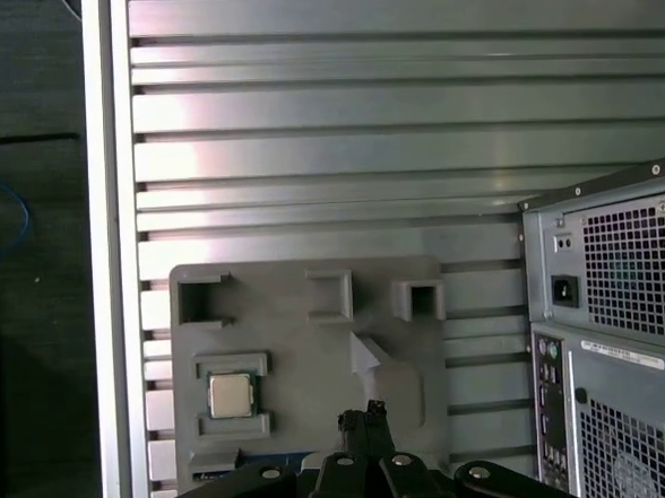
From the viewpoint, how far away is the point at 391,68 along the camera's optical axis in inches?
15.02

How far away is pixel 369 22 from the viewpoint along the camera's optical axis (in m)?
0.381

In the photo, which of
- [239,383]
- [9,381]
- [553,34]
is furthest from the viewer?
[9,381]

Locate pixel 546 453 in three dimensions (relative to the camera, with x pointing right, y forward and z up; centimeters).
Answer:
(17.3, 35.4, -16.5)

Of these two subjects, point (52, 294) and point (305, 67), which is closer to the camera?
point (305, 67)

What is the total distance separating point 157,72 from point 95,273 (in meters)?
0.172

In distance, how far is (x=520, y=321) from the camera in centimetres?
38.0

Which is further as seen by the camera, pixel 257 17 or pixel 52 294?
pixel 52 294

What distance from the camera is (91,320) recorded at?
118.5cm

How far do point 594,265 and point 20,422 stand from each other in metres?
1.386

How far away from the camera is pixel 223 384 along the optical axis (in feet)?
1.117

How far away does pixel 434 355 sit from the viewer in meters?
0.367

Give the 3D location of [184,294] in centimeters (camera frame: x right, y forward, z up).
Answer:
(-10.8, 32.8, -3.3)

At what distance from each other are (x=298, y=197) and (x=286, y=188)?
0.012m

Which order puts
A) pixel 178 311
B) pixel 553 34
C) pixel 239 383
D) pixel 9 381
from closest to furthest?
1. pixel 178 311
2. pixel 239 383
3. pixel 553 34
4. pixel 9 381

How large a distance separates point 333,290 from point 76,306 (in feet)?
3.529

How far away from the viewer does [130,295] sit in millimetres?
359

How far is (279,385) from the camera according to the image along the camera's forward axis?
0.357m

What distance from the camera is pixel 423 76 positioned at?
0.383 meters

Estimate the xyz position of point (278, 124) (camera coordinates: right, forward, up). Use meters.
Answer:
(-0.045, 0.373, 0.103)

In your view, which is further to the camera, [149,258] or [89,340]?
[89,340]

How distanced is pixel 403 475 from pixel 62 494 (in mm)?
1409
